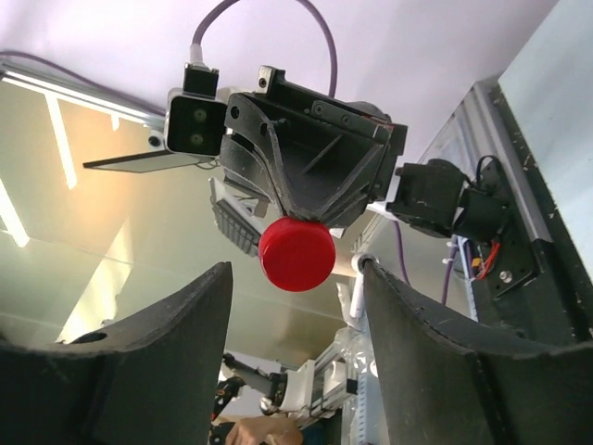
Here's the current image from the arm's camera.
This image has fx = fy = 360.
the red cap at (297, 250) width (real): 1.3 inches
depth of the red cap at (297, 250): 6.0 inches
